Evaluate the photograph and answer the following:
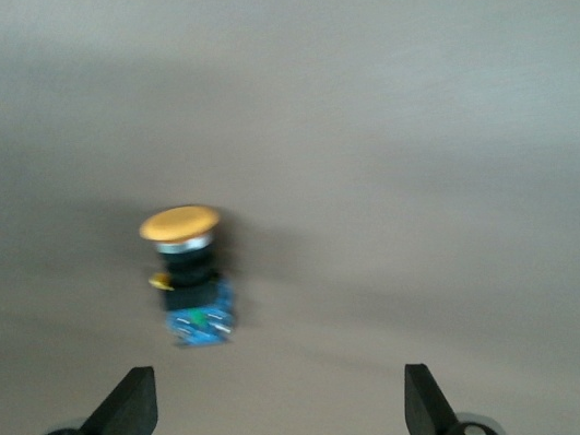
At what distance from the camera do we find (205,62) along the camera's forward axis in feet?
0.748

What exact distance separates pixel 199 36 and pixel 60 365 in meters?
0.229

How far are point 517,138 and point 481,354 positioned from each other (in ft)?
0.489

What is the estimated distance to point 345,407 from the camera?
29.9 centimetres

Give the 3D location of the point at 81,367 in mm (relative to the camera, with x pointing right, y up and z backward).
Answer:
(-139, -100, -287)

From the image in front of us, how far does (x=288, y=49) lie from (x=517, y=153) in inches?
5.74

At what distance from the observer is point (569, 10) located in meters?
0.219

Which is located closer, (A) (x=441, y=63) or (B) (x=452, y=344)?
(A) (x=441, y=63)

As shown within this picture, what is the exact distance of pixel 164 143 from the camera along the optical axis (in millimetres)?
241

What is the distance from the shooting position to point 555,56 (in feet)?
0.743

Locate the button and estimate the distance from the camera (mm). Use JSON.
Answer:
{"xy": [189, 269], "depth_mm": 238}

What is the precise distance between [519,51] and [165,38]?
0.192m

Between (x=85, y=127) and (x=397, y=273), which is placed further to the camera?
(x=397, y=273)

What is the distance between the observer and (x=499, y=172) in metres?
0.247

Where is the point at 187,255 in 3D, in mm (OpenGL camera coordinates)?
(-56, -21, -234)

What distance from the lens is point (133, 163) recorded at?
24.5cm

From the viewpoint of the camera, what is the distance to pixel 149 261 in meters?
0.263

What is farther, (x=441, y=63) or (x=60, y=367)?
(x=60, y=367)
